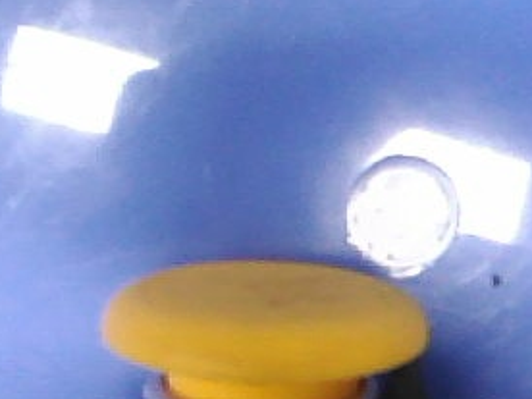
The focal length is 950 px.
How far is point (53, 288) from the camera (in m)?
0.133
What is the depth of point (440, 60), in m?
0.127
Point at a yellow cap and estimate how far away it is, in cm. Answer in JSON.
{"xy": [261, 344], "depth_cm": 10.4}
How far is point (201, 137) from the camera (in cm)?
13.0
